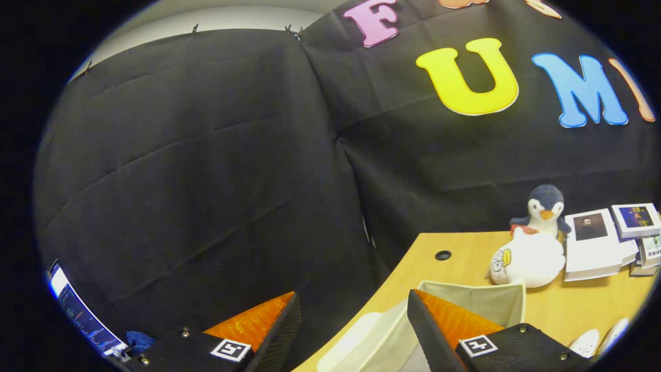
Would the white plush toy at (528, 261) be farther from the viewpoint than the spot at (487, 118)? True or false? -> false
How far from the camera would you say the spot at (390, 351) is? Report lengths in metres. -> 0.236 metres
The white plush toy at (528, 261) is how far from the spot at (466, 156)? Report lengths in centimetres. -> 47.3 centimetres
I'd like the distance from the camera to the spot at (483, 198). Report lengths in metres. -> 0.658 metres
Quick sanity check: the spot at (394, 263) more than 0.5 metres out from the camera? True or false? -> true
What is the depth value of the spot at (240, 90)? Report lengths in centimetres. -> 70.2 centimetres
